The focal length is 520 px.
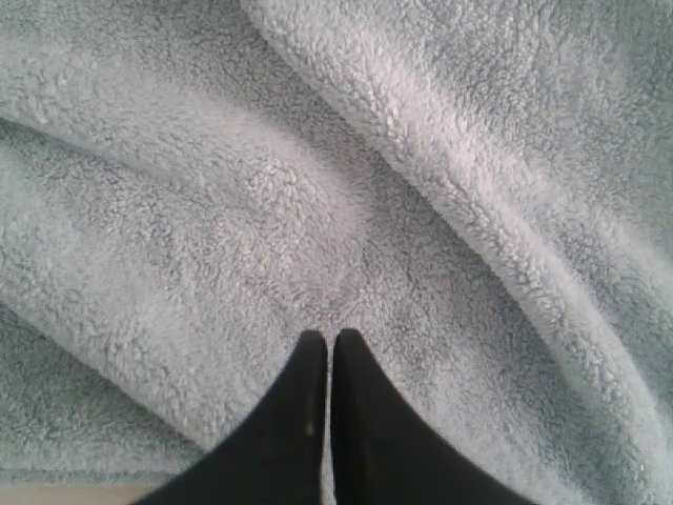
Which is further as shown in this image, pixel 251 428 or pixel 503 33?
pixel 503 33

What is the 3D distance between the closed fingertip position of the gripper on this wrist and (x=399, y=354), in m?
0.078

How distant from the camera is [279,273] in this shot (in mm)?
194

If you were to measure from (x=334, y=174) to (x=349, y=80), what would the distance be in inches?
1.40

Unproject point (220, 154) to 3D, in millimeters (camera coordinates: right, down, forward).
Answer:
(-43, -31, 194)

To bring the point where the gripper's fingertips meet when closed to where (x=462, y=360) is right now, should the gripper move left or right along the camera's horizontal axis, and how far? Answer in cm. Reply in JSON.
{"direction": "right", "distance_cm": 4.8}

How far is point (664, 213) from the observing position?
199mm

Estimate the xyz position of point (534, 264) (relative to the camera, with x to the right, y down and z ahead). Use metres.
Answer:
(0.072, 0.010, 0.189)

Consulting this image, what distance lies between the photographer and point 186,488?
2.39 inches

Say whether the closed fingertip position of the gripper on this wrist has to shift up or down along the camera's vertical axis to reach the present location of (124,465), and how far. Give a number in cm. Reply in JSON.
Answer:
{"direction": "down", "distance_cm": 5.0}

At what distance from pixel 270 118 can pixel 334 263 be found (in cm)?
6.2

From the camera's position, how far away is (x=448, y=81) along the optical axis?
20.2 centimetres

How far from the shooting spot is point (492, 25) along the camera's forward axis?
202 millimetres

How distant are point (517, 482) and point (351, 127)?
0.144 metres

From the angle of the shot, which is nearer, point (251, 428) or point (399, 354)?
point (251, 428)

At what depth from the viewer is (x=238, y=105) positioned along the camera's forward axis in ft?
0.661

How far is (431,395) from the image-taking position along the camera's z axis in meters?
0.191

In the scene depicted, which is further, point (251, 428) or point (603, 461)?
point (603, 461)

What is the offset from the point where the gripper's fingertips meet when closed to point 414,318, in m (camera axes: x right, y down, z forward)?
(0.031, -0.001, 0.076)

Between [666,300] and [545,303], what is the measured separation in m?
0.048

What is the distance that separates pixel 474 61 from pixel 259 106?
0.280 feet

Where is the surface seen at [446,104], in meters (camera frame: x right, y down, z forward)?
(0.043, -0.050, 0.199)

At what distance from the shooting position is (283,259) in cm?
19.5

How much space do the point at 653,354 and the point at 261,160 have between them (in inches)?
6.43

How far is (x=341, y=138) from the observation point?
7.93 inches
